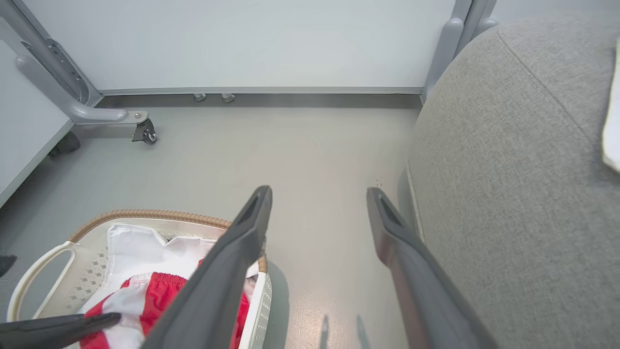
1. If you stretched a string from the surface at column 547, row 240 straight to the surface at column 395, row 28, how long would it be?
about 48.6 centimeters
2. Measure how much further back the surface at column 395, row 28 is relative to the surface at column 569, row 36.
about 29.4 centimeters
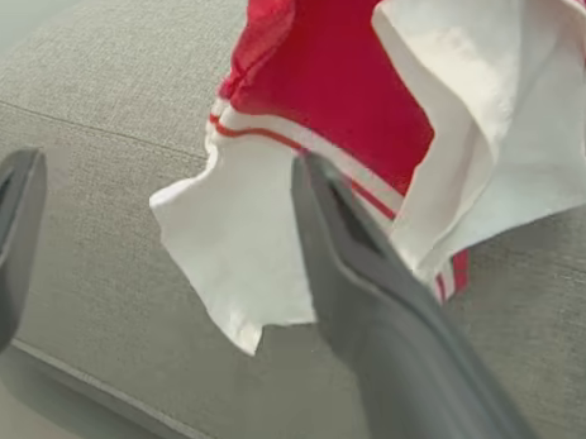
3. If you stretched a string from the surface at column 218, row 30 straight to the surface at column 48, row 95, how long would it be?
about 13.1 centimeters
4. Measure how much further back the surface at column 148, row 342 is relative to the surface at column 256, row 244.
about 12.3 centimeters
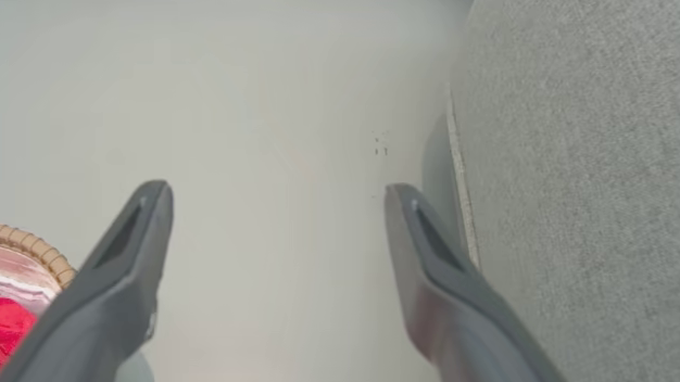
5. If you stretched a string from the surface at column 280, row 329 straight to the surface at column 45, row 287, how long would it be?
about 17.9 centimeters
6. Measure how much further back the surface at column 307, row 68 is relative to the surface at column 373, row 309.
about 11.7 centimeters
